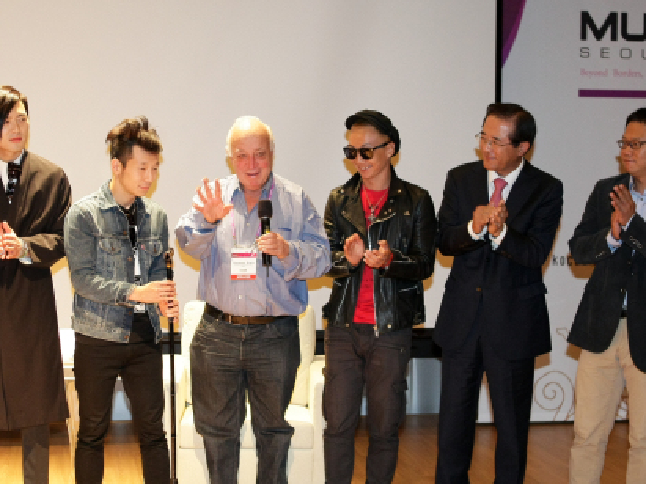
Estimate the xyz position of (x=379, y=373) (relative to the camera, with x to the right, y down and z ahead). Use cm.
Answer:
(26, 60, 392)

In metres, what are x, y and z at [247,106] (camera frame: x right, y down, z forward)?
(-0.50, -0.90, 5.66)

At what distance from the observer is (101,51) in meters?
5.46

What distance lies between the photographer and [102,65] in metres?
5.46

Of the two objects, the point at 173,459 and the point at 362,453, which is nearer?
the point at 173,459

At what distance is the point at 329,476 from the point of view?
4068mm

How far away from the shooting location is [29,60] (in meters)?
5.36

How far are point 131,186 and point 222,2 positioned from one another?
231cm

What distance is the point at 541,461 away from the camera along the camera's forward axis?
215 inches

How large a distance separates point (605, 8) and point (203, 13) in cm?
296

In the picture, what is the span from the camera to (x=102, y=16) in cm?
545

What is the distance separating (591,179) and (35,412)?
4371 mm

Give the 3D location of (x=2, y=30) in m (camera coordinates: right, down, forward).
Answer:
(-2.03, -1.34, 5.32)

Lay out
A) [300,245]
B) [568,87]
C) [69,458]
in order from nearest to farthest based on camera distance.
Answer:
[300,245], [69,458], [568,87]

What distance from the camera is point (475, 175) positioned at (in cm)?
405

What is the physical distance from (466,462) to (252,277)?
1.36 meters

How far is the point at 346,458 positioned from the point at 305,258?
1.04 m

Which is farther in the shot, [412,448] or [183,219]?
[412,448]

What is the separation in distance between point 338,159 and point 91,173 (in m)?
1.64

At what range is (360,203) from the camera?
159 inches

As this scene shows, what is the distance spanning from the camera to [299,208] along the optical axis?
387 centimetres

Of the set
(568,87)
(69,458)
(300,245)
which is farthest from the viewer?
(568,87)

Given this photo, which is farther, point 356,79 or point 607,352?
point 356,79
